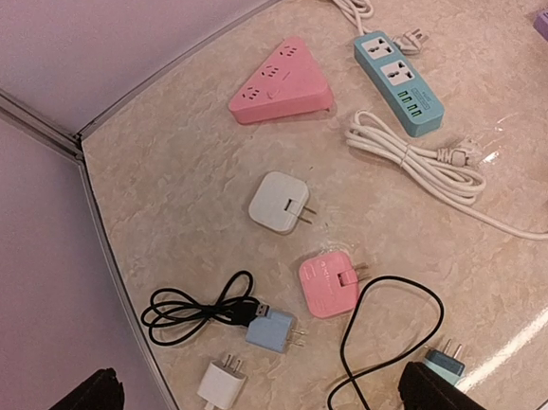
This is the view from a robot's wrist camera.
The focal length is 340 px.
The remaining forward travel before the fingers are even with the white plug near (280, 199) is 29.3 centimetres.
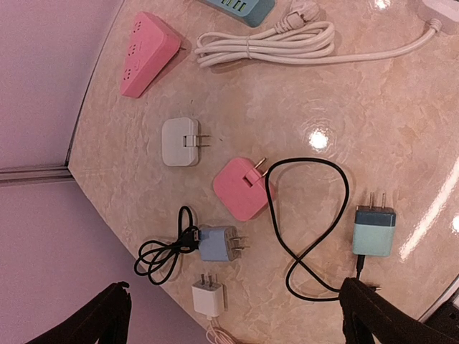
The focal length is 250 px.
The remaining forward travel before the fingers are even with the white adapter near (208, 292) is 14.7 centimetres.
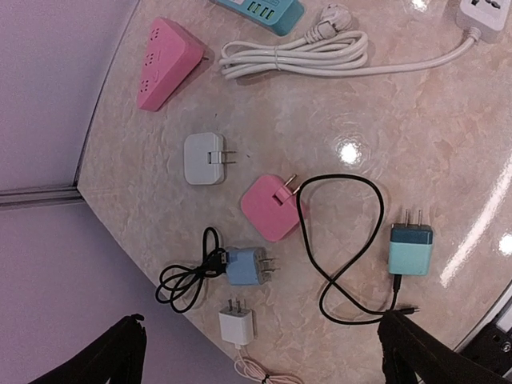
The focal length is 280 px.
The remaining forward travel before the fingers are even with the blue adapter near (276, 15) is 26.7 centimetres.
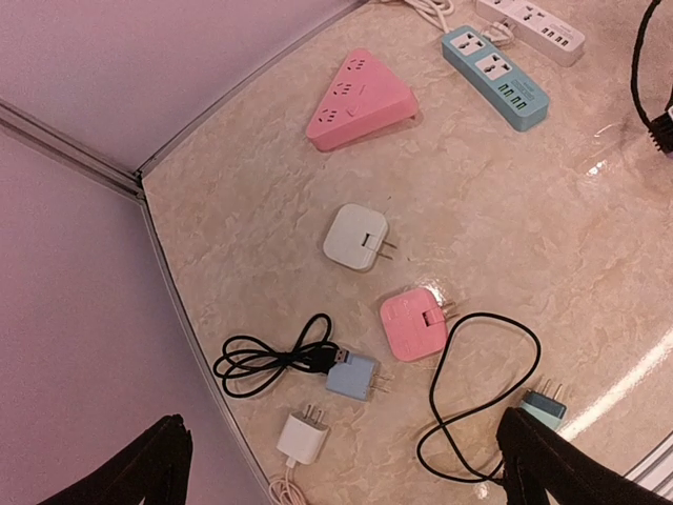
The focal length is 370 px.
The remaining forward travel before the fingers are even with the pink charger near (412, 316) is 22.6 centimetres.
